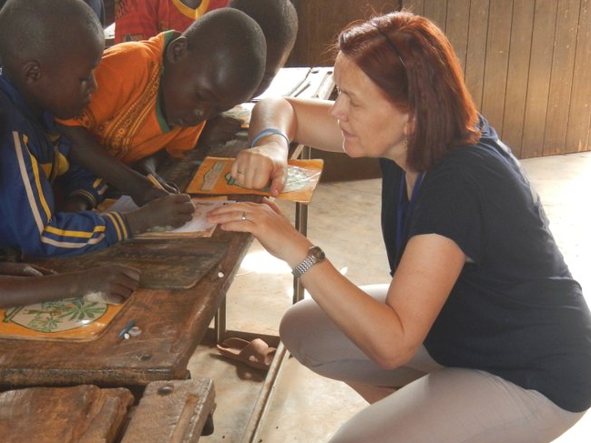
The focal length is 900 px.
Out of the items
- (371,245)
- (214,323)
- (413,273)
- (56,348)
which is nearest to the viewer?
(56,348)

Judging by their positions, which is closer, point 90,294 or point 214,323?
point 90,294

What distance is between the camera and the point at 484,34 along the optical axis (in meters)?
5.44

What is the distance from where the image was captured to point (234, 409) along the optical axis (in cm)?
307

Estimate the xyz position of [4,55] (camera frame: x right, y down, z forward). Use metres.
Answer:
(-0.70, -0.40, 2.15)

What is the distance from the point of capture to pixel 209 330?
11.4 ft

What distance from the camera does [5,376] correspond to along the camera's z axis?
5.19 ft

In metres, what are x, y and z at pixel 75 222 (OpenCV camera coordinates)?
(-0.51, 0.00, 2.04)

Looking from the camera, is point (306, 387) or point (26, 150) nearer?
point (26, 150)

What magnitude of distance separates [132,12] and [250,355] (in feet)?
4.80

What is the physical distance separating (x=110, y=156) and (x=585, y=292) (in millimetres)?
2382

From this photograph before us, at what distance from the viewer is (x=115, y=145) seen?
254cm

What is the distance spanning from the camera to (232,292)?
390 centimetres

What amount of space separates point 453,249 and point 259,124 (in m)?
0.92

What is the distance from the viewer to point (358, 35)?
2138 mm

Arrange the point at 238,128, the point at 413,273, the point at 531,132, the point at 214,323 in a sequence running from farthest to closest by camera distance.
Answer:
the point at 531,132 > the point at 214,323 > the point at 238,128 > the point at 413,273

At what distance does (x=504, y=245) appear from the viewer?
2098mm

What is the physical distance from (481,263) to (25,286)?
1041mm

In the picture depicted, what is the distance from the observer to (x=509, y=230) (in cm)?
208

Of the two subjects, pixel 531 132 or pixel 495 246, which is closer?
pixel 495 246

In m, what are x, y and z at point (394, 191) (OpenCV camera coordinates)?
(0.26, -0.08, 2.39)

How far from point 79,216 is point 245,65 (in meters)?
0.68

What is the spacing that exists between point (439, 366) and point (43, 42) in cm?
138
